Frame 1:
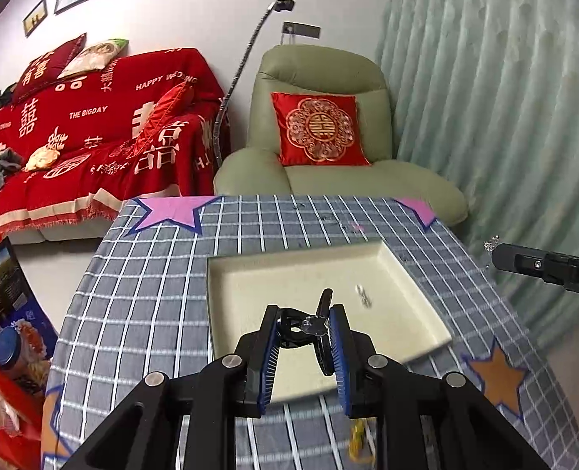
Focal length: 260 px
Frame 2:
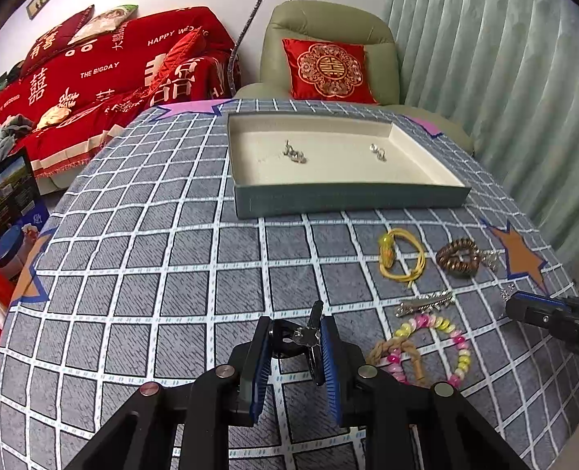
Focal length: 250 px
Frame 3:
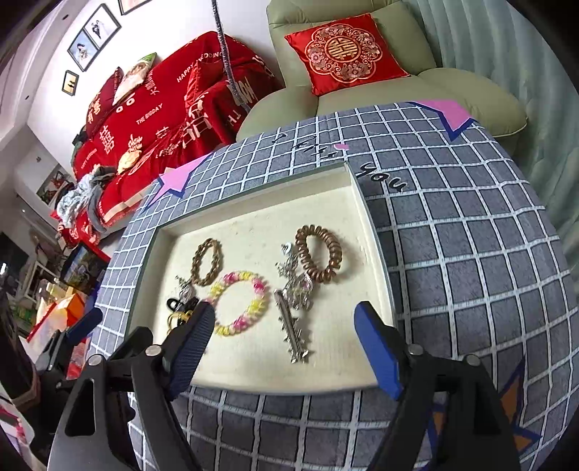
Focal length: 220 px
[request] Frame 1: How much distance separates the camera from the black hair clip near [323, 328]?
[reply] 5 inches
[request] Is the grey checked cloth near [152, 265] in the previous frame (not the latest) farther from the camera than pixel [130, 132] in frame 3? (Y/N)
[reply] N
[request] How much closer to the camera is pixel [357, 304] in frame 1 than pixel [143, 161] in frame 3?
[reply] 29 inches
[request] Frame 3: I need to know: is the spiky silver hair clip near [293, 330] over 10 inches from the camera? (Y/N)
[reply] N
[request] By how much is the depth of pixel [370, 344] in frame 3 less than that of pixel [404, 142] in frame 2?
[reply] 12 inches
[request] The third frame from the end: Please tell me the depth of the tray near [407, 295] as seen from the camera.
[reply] 14 inches
